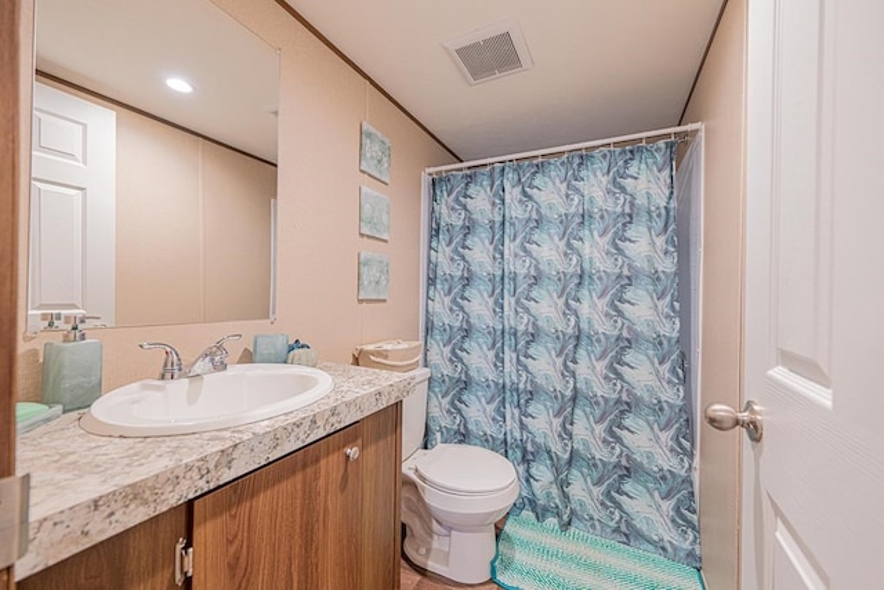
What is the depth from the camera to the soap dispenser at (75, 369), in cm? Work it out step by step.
Edge pixels: (74, 317), (71, 411)
Real size across the line of sight ≈ 20.0 cm
Size in pixels = √((74 - 71)² + (411 - 317)²) = 94 px
Focal length ≈ 360 px
Depth = focal length · real size / size in pixels = 360 · 20.0 / 94 = 76.6 cm
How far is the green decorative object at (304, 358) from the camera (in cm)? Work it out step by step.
Edge pixels: (287, 355), (318, 359)
Real size across the line of sight ≈ 10.7 cm
Size in pixels = √((318 - 287)² + (359 - 355)²) = 31 px
Depth = focal length · real size / size in pixels = 360 · 10.7 / 31 = 124.3 cm
